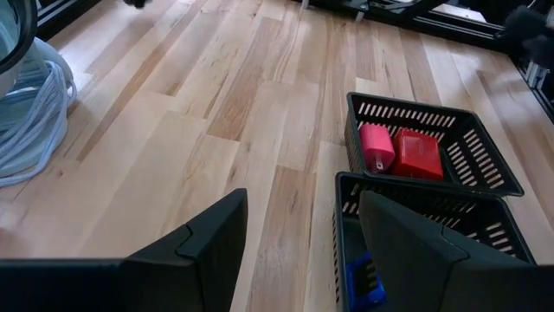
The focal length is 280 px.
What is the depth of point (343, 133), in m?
0.35
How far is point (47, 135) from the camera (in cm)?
25.5
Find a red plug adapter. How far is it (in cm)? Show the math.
Pixel: (418, 165)
Edge pixels: (397, 151), (440, 157)
Apparent size = √((440 - 397)² + (157 - 151)²) = 43 px
Physical size ≈ 4.9 cm
Distance = focal length × physical size / apparent size = 280 × 4.9 / 43 = 31.9 cm
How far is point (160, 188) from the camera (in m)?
0.26
